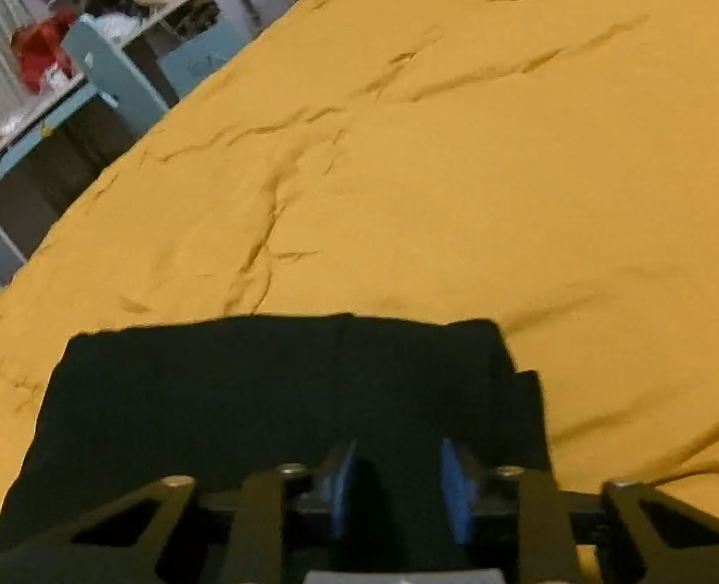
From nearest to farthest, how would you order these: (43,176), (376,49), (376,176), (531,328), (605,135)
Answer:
(531,328), (605,135), (376,176), (376,49), (43,176)

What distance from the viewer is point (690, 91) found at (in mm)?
299

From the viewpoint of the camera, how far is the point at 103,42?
962mm

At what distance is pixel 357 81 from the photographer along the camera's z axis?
1.856 feet

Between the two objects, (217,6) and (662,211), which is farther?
(217,6)

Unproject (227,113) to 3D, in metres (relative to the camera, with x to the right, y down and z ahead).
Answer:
(-0.188, -0.252, 0.690)

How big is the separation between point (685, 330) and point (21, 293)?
62.1 centimetres

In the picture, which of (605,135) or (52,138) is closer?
(605,135)

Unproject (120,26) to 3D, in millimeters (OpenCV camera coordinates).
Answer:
(-1072, -1172, 1919)

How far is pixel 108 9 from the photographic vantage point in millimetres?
2179

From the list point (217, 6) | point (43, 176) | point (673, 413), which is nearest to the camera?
point (673, 413)

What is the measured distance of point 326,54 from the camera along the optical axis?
70.9cm

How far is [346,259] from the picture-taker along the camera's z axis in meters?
0.33

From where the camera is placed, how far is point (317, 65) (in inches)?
26.89

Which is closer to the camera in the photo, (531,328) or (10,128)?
(531,328)

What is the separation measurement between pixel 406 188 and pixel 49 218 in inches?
101.37

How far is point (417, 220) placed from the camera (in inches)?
12.59

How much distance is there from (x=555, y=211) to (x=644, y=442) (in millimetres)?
148

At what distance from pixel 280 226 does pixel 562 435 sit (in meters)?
0.27

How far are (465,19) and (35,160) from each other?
2455 mm

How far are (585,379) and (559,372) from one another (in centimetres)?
1.2

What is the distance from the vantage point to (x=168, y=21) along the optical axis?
1823 millimetres

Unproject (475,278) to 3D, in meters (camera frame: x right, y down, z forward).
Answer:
(0.059, -0.007, 0.263)
